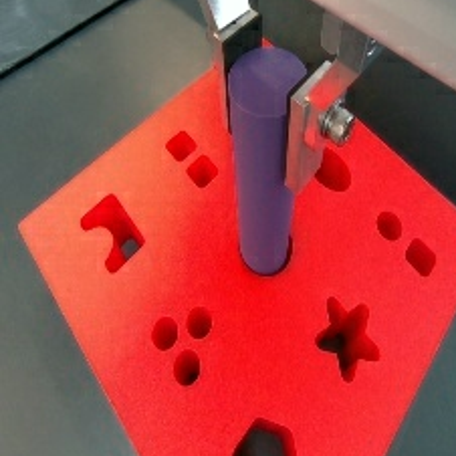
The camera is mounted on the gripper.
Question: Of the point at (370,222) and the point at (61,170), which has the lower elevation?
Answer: Of the point at (370,222) and the point at (61,170), the point at (61,170) is lower.

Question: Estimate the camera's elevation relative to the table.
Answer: The camera is 23.8 centimeters above the table.

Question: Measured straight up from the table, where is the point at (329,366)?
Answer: Measured up from the table, the point at (329,366) is at 5.1 centimeters.

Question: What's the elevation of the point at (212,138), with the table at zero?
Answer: The point at (212,138) is 5.0 centimeters above the table.

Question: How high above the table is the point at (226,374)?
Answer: Relative to the table, the height of the point at (226,374) is 5.1 centimeters.

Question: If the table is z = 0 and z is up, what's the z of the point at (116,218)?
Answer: The point at (116,218) is 3.4 centimeters above the table.

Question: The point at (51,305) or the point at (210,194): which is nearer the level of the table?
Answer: Of the point at (51,305) and the point at (210,194), the point at (51,305) is lower.

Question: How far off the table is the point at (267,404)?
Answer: The point at (267,404) is 5.1 centimeters above the table.

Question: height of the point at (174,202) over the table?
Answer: The point at (174,202) is 5.1 centimeters above the table.

